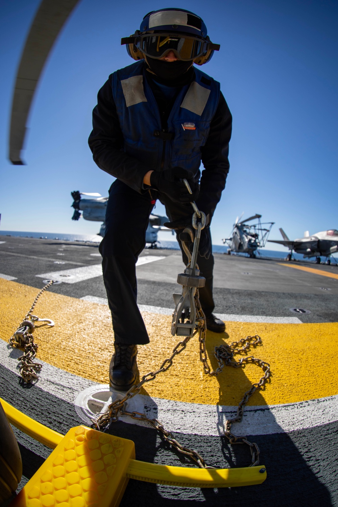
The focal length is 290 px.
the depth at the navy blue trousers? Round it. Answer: Its depth is about 113 cm.
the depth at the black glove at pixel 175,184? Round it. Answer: Its depth is about 103 cm.
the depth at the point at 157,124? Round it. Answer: Its depth is about 119 cm.
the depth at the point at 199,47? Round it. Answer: Its depth is about 112 cm.
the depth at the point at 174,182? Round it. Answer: Its depth is about 104 cm.
